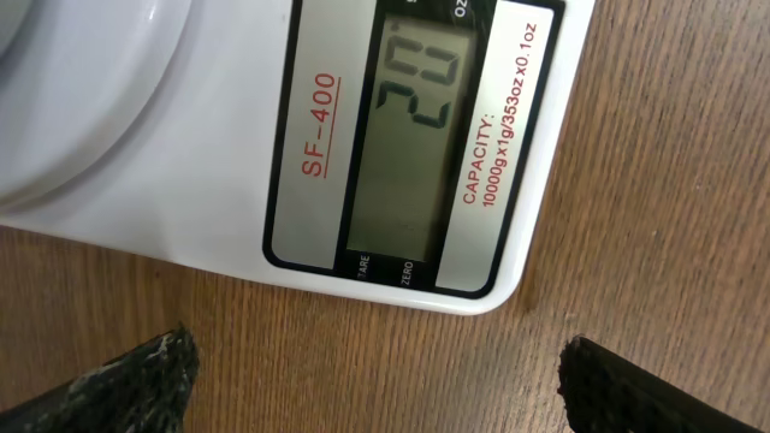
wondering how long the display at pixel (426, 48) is 5.2 centimetres.
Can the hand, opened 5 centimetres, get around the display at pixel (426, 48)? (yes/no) Yes.
